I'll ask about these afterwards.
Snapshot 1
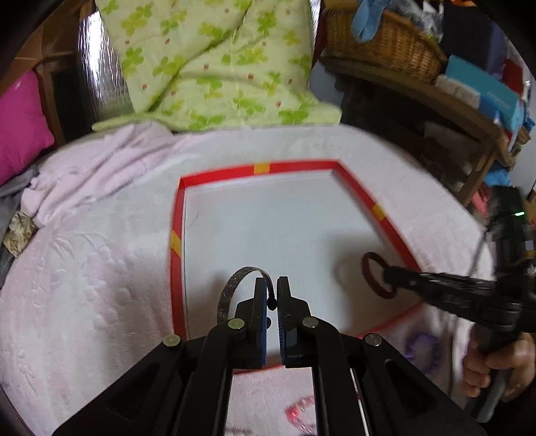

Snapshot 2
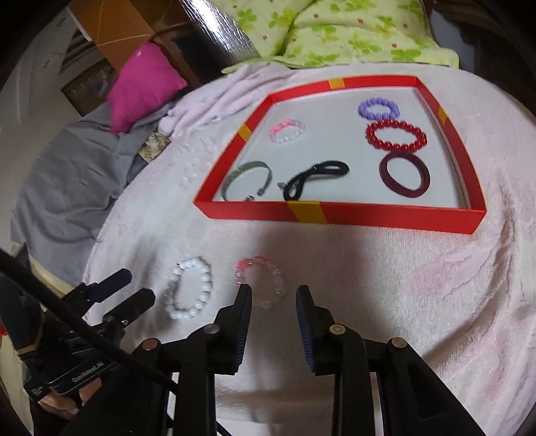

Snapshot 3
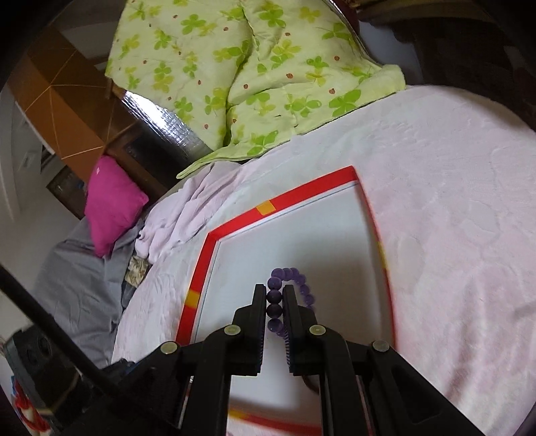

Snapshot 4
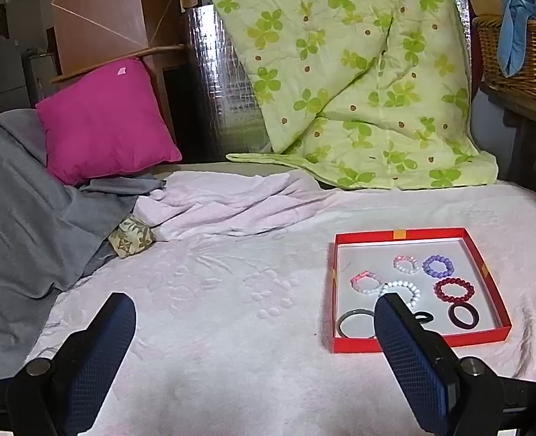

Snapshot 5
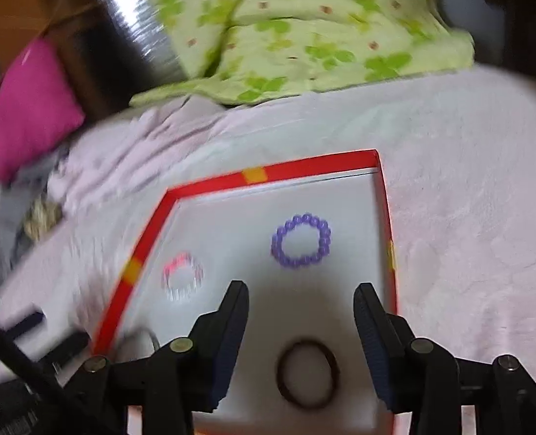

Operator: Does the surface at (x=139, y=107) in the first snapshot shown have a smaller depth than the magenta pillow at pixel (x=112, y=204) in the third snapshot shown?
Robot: Yes
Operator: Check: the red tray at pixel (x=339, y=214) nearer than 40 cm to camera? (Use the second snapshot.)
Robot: Yes
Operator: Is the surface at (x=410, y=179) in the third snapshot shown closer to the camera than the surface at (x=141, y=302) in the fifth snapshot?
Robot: Yes
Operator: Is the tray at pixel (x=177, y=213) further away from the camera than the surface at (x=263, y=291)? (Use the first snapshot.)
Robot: Yes
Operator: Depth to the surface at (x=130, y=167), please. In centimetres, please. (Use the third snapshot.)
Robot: About 73.0 cm
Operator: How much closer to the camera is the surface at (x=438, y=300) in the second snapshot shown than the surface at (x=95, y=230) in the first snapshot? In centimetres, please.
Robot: 15.1 cm
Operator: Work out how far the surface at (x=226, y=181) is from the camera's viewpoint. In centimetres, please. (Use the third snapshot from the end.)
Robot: About 51.3 cm
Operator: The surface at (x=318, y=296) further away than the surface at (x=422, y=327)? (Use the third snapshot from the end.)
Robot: Yes
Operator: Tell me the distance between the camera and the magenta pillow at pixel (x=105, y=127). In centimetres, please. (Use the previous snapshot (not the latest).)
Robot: About 84.2 cm
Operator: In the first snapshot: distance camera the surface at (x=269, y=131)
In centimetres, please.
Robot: About 49.5 cm
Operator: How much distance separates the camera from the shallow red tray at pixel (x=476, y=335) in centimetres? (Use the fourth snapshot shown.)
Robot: About 38.4 cm
